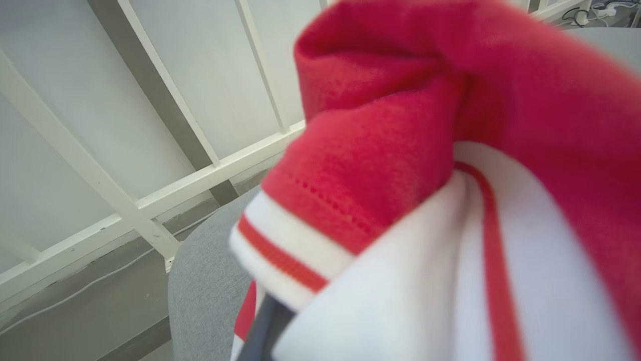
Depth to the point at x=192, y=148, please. Around 67.3 cm.
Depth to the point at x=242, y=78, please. Around 73.3 cm.
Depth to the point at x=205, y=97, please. Around 69.4 cm.
